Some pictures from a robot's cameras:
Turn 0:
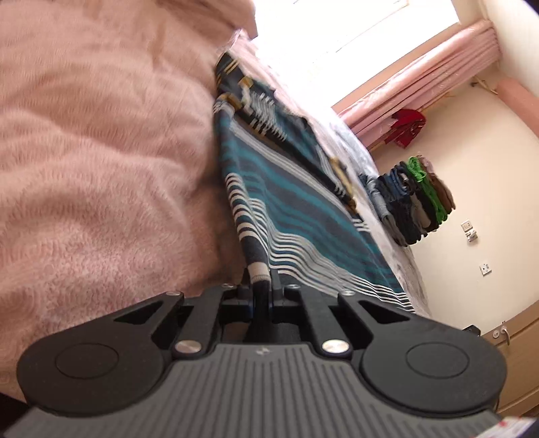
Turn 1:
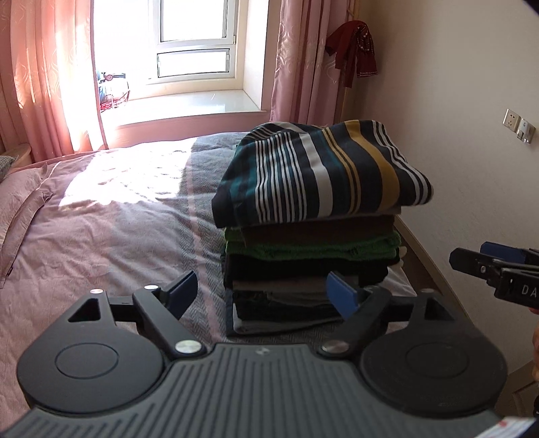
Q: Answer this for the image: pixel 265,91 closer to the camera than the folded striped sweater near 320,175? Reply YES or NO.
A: NO.
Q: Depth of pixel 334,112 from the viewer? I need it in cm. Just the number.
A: 160.0
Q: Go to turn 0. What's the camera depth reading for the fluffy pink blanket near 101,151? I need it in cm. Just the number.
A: 14.2
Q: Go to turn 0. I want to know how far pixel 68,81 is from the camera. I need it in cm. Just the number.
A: 14.3
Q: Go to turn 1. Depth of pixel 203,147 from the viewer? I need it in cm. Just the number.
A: 101.1
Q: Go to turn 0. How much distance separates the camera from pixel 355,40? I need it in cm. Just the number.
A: 204.6
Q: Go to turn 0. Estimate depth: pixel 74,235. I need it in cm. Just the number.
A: 10.1
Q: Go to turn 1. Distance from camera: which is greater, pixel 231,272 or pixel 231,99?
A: pixel 231,99
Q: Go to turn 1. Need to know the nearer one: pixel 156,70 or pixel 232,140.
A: pixel 232,140
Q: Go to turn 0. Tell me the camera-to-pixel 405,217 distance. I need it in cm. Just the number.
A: 85.6
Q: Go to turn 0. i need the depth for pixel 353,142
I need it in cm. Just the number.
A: 134.2
